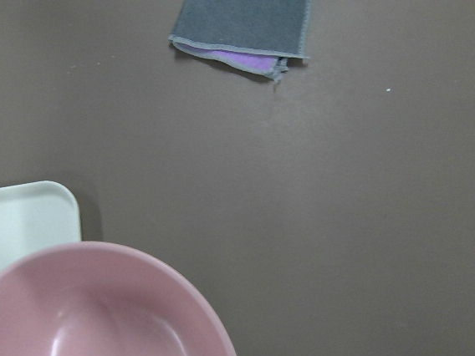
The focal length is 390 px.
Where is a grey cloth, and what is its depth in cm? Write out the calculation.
Location: (256, 27)
Opposite edges: (176, 22), (306, 29)
Apparent size = sqrt((306 - 176)^2 + (29 - 22)^2) = 130 px
Physical size: about 13.2 cm
Depth = focal length * physical size / apparent size = 390 * 13.2 / 130 = 39.6 cm
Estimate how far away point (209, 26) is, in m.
0.397
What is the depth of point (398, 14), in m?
0.380
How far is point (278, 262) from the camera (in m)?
0.347
